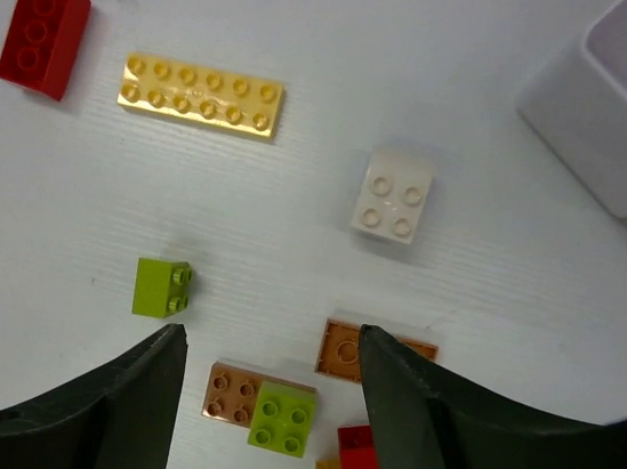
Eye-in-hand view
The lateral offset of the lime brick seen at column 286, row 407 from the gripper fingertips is 0.8cm to the right.
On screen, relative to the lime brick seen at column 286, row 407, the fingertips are higher.
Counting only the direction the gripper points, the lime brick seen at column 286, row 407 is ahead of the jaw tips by 2.2cm.
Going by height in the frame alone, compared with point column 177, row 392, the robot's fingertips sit higher.
